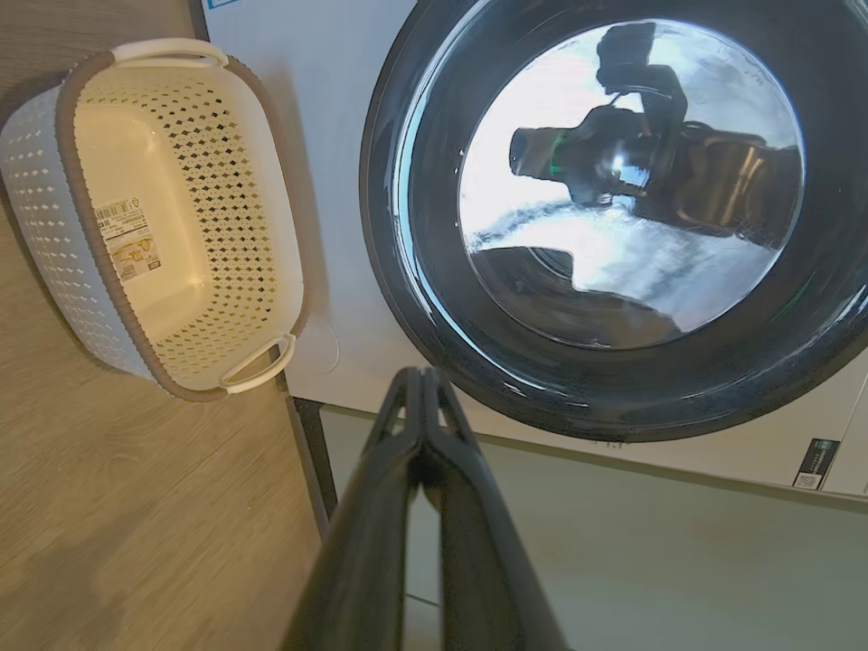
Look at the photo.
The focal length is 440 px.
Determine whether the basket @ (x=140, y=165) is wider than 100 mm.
yes
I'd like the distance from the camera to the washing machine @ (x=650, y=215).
roughly 42.3 cm
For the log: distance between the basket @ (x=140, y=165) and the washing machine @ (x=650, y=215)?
roughly 53.6 cm
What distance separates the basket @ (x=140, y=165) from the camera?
roughly 47.7 cm
